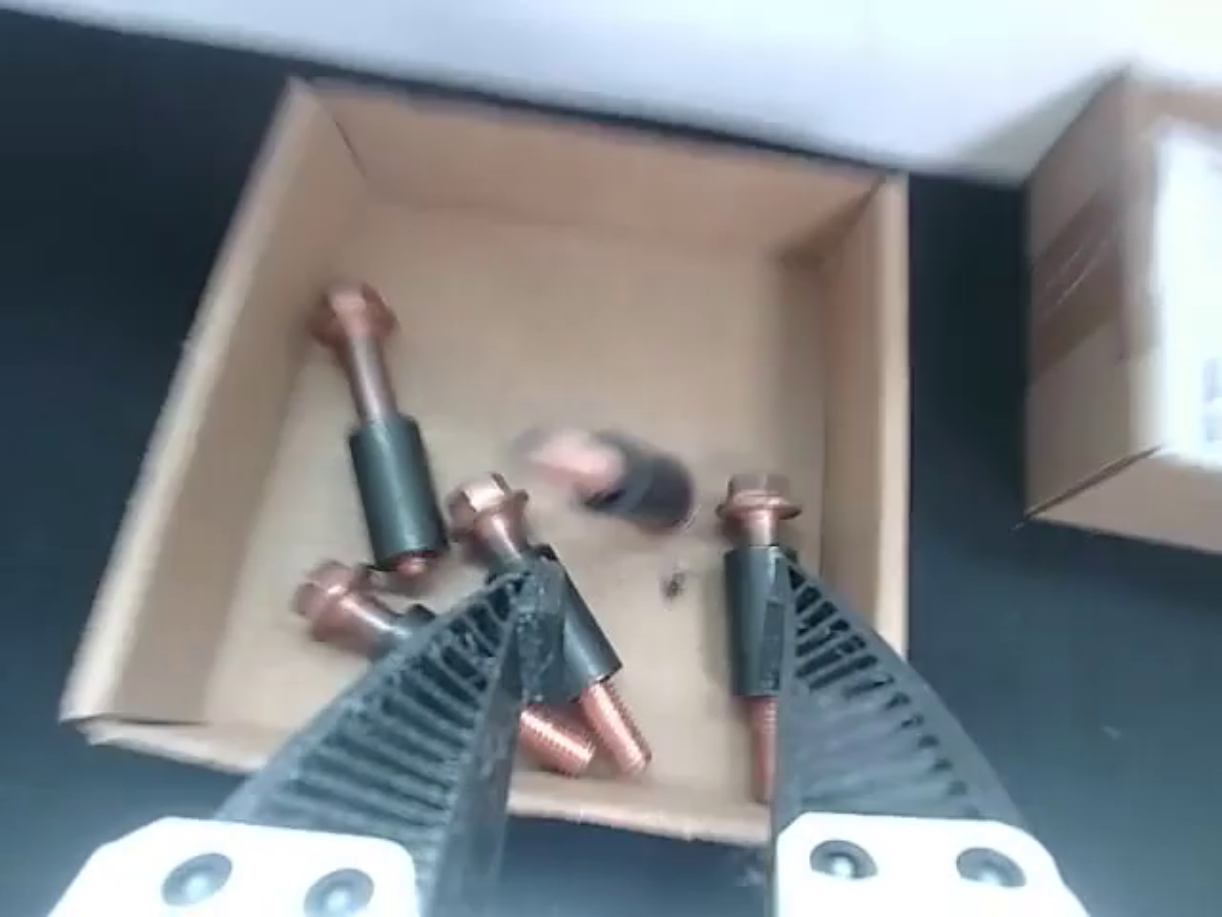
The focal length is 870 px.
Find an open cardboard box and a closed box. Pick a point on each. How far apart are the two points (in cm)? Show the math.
Open cardboard box: pixel (230, 438), depth: about 20.6 cm
Closed box: pixel (1119, 325), depth: about 20.5 cm
Offset in the image plane: about 21.1 cm
Depth offset = 20.6 - 20.5 = 0.1 cm
Total distance = sqrt(offset in the image plane^2 + depth offset^2) = sqrt(21.1^2 + 0.1^2) = 21.1 cm
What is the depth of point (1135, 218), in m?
0.207
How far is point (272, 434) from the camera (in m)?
0.225
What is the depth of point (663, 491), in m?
0.220
